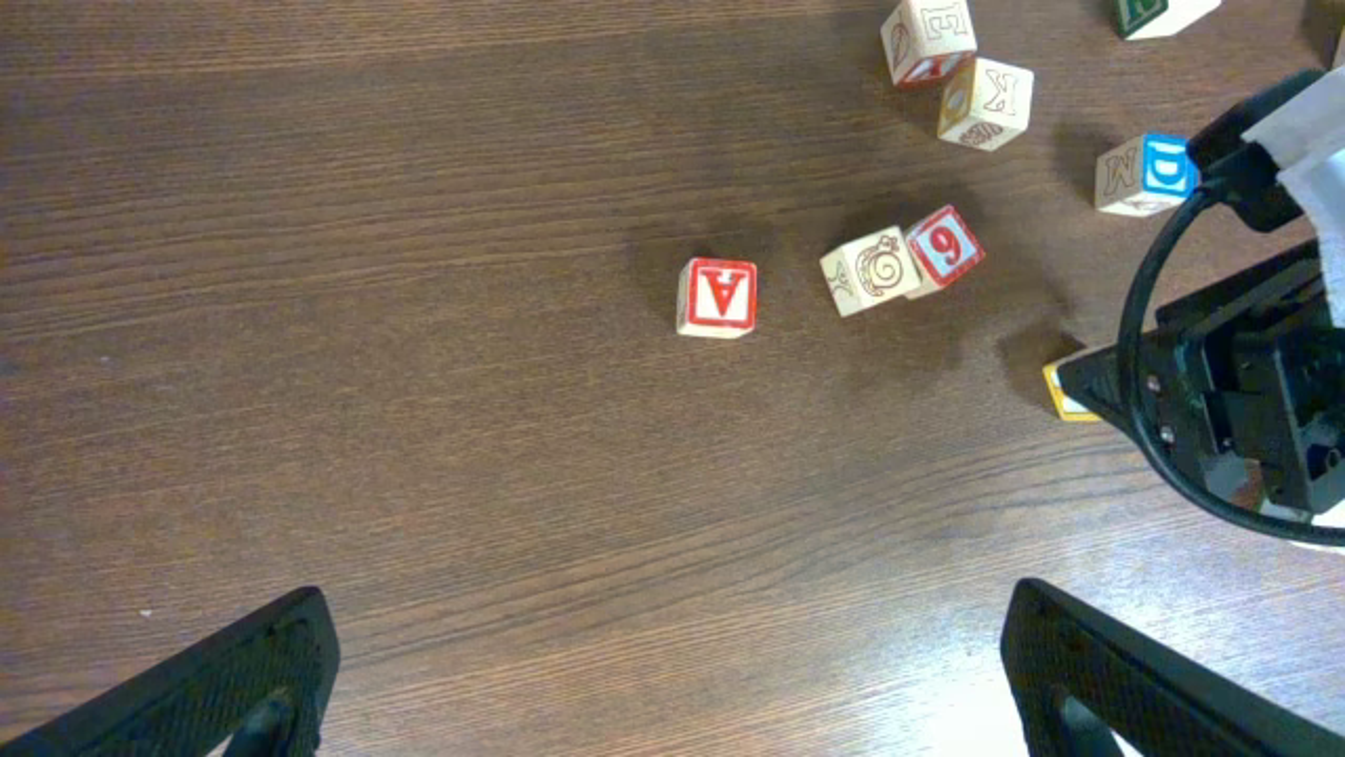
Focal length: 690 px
I need the width of the red-edged block near [717, 291]. I need it in centimetres. Round it.
Something like 3 cm.
How far away does the red-edged block near [717, 291] sit from the point where this was shot, in centimetres? Round it.
The camera is 29 cm from the red-edged block near [717, 291].
